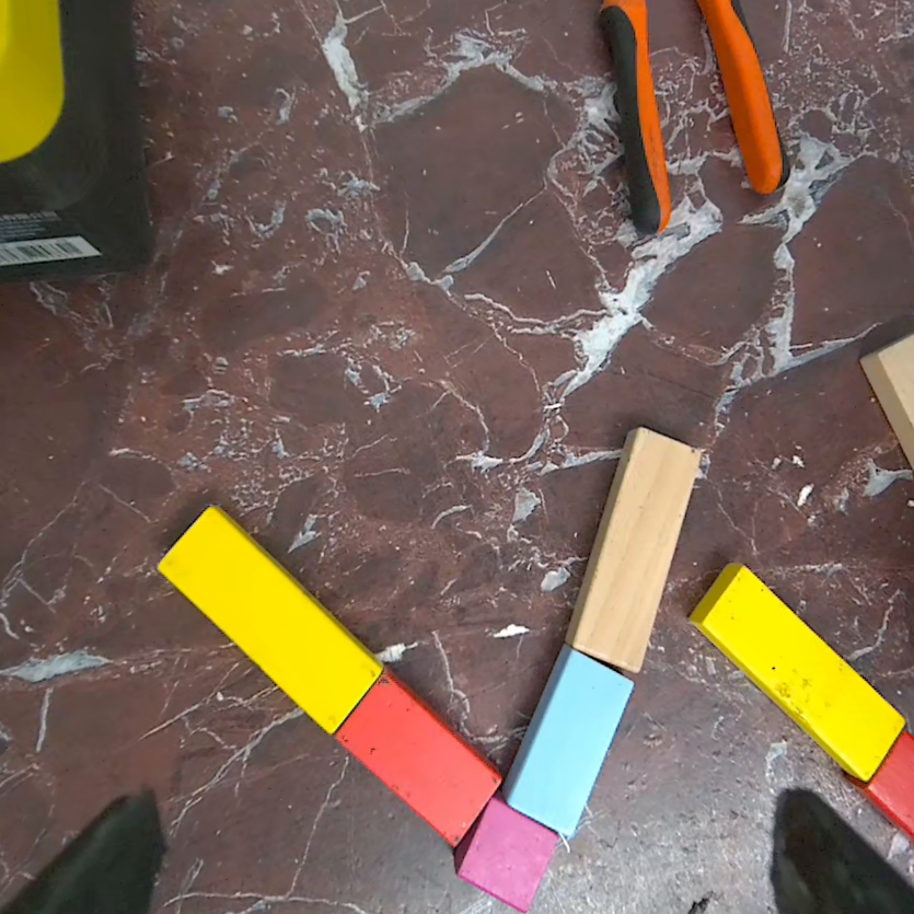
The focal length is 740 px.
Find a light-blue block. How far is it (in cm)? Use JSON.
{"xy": [570, 743], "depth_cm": 28.9}
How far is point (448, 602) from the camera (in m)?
0.306
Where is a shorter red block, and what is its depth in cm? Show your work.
Position in the image: (421, 760)
Endpoints: (359, 704), (480, 815)
Apparent span = √((480 - 359)² + (815 - 704)²) = 164 px
True span ≈ 6.1 cm
Distance = focal length × true span / apparent span = 740 × 6.1 / 164 = 27.5 cm
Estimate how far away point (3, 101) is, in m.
0.165
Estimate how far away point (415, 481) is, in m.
0.312
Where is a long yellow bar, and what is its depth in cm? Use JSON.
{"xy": [266, 619], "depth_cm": 28.3}
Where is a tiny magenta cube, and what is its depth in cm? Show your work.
Position in the image: (506, 855)
Endpoints: (470, 833), (544, 875)
Apparent span = √((544 - 470)² + (875 - 833)²) = 85 px
True span ≈ 3.2 cm
Distance = focal length × true span / apparent span = 740 × 3.2 / 85 = 27.9 cm
